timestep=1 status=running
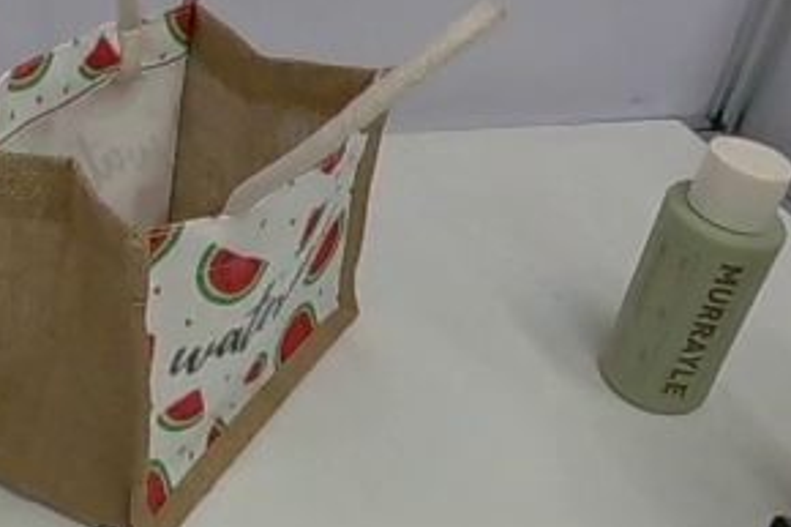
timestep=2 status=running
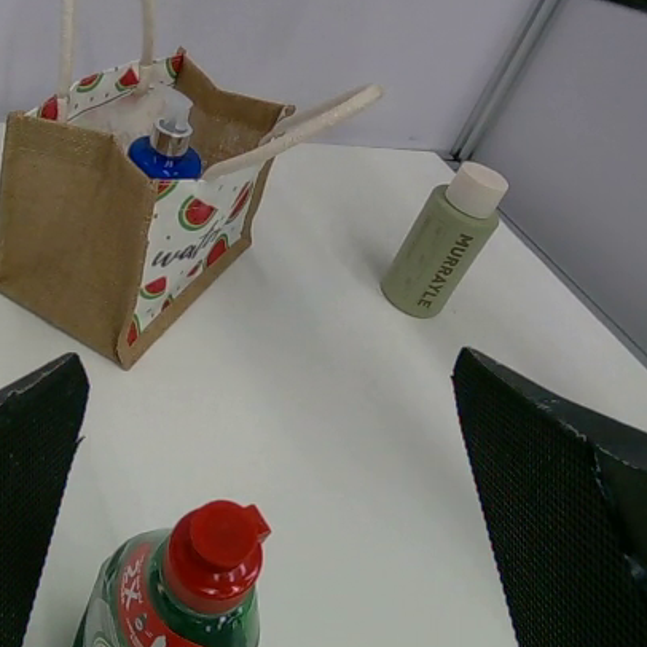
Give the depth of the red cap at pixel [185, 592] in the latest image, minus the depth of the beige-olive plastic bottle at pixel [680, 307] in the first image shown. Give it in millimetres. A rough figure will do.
-395
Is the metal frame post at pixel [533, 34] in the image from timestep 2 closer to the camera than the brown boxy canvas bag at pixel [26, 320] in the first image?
No
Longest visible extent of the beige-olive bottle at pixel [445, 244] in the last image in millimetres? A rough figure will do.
160
